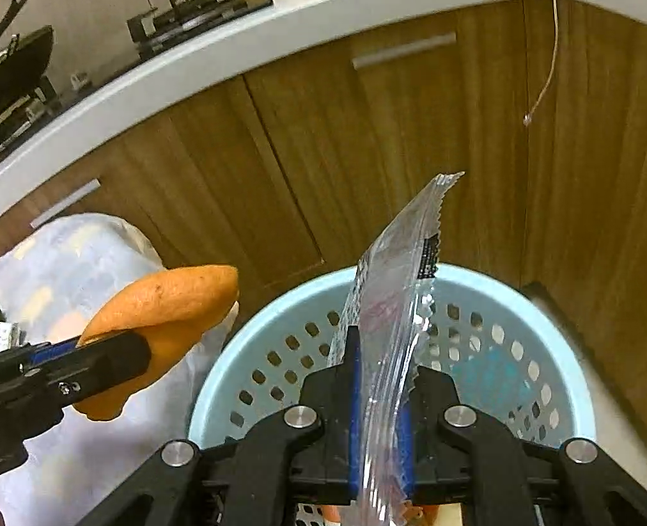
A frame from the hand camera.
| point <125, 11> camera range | 28.9 in |
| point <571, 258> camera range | 26.4 in |
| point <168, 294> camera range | 5.7 in |
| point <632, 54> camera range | 12.4 in |
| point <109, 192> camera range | 18.5 in |
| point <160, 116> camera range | 16.7 in |
